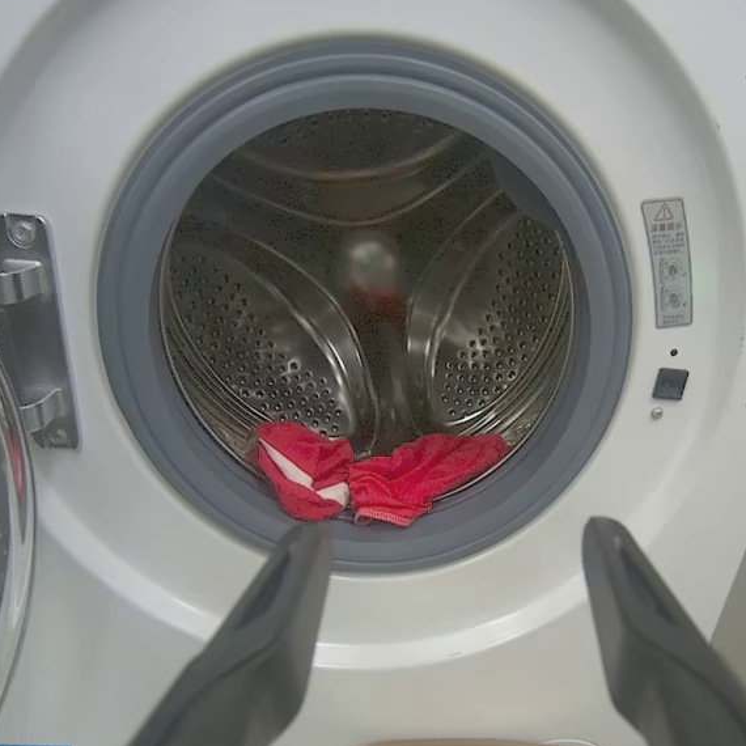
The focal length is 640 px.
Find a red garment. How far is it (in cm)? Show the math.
Location: (439, 461)
Edges: (354, 505), (505, 443)
Size in pixels = sqrt((505 - 354)^2 + (505 - 443)^2) = 163 px
Real size: about 13.4 cm
Depth = focal length * real size / size in pixels = 640 * 13.4 / 163 = 52.6 cm
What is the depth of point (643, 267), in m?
0.40
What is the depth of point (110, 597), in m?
0.43
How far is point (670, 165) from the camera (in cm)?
36.8
